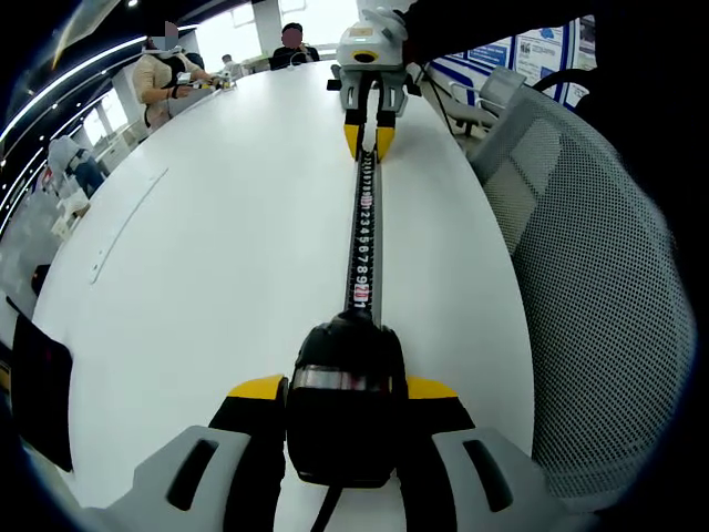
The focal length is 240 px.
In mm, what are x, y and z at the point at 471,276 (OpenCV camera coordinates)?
(114, 7, 198)

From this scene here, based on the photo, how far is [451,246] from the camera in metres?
0.22

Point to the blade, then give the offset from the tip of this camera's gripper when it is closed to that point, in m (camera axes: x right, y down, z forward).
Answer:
(363,227), offset (0.011, -0.099, 0.112)

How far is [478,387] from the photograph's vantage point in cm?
14.5

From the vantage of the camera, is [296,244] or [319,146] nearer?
[296,244]

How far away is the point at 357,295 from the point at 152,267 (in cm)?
25.7

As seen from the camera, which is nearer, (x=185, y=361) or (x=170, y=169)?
(x=185, y=361)

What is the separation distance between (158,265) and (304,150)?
267mm

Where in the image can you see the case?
(347,397)

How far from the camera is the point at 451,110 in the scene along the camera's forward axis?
4.247 ft

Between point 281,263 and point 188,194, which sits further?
point 188,194

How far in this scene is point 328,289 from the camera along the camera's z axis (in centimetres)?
19.4

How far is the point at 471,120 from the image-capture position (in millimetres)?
1251

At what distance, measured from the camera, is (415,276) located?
0.657 feet

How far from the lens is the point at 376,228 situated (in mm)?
226

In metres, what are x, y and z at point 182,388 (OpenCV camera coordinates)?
(-0.144, 0.103, 0.144)

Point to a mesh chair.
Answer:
(597, 278)

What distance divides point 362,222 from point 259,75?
1517mm

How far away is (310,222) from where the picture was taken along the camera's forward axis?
23.8 cm

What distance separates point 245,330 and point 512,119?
391 millimetres
